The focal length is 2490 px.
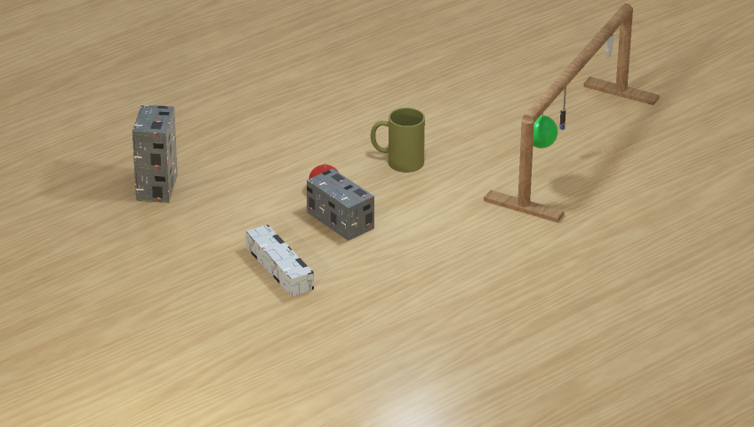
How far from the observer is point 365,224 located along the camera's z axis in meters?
4.817

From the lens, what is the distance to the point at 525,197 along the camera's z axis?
15.990ft

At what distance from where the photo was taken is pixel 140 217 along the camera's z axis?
15.969 feet

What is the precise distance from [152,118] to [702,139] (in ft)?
3.730

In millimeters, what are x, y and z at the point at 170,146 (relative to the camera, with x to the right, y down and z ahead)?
(-405, -131, 4880)

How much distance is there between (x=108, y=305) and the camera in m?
4.626

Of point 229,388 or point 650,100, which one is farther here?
point 650,100

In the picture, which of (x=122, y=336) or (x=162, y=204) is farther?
(x=162, y=204)

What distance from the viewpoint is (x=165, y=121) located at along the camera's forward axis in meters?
4.854

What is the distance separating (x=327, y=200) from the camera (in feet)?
15.779

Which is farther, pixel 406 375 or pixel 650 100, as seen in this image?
pixel 650 100

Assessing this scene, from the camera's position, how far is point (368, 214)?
481.0cm

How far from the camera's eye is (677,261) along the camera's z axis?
4.755m

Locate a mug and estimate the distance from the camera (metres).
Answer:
(404, 139), 4.962 metres

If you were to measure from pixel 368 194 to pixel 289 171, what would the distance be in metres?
0.266

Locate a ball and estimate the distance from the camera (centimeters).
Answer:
(544, 132), 484.2 centimeters

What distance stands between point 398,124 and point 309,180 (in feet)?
0.902

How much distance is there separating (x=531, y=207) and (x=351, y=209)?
0.369 metres

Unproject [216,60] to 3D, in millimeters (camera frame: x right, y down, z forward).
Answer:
(-346, -330, 5367)
